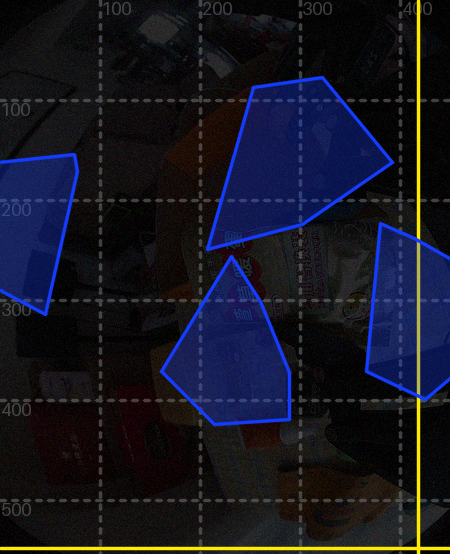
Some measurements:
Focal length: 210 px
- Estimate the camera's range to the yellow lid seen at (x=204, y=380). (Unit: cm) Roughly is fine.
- 19 centimetres
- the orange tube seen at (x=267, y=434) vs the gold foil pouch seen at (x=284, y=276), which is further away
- The orange tube
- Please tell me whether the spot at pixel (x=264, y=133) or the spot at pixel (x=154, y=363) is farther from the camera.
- The spot at pixel (x=264, y=133)
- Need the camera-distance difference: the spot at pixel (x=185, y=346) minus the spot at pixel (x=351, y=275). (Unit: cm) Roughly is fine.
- 10 centimetres
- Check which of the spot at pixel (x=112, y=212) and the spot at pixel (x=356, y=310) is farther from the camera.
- The spot at pixel (x=112, y=212)
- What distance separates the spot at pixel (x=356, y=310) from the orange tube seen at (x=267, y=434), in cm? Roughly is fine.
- 21 centimetres
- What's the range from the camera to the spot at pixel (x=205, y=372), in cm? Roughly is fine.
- 20 centimetres
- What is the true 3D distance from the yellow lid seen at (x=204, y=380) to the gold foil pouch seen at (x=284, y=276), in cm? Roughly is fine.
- 14 centimetres
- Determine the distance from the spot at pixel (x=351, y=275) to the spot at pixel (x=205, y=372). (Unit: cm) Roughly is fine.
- 16 centimetres
